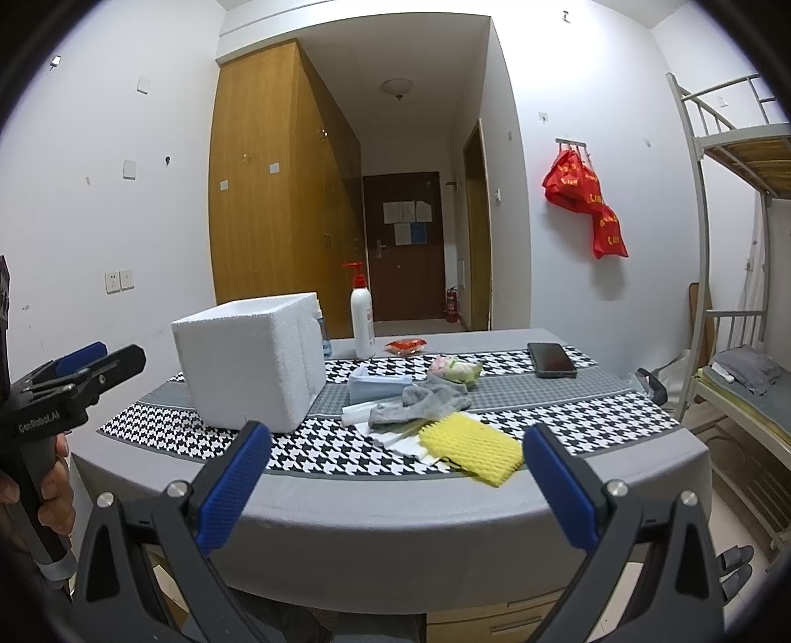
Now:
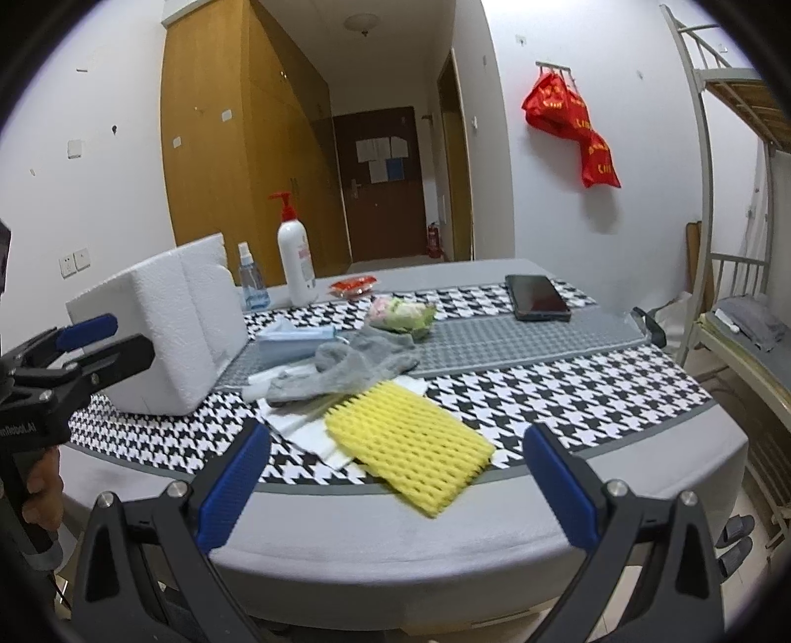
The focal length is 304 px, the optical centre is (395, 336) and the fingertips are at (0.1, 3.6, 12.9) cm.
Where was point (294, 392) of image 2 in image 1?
[393, 417]
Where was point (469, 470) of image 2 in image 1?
[516, 459]
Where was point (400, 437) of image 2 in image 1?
[470, 443]
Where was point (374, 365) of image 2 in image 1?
[442, 403]
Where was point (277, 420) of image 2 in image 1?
[379, 437]
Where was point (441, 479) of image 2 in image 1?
[500, 463]
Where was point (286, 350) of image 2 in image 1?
[373, 390]
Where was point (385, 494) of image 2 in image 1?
[466, 477]
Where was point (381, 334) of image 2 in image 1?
[446, 383]
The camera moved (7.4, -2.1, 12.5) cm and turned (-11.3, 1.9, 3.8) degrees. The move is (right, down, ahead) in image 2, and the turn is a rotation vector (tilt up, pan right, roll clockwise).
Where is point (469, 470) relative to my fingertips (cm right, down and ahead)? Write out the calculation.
Match in image 1: (516, 459)
Lens distortion: too large to triangulate
Depth by eye ~ 17.0 cm
Right of the camera ~ 4.5 cm
Down from the camera ~ 8.2 cm
From the fingertips = (right, down, depth) - fingertips = (4.5, 8.2, 17.0) - (0.1, 3.6, 12.9) = (4.4, 4.6, 4.1) cm
Between the fingers? no
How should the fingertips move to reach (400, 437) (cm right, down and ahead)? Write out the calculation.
Match in image 1: (470, 443)
Lens distortion: too large to triangulate
Depth by eye ~ 20.3 cm
Right of the camera ~ 0.3 cm
Down from the camera ~ 7.0 cm
From the fingertips = (right, down, depth) - fingertips = (0.3, 7.0, 20.3) - (0.1, 3.6, 12.9) = (0.2, 3.4, 7.4) cm
Between the fingers? no
